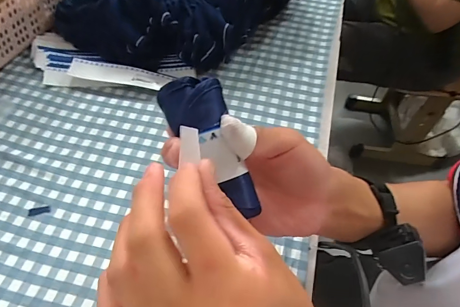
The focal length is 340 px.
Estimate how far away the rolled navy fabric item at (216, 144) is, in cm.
21.6
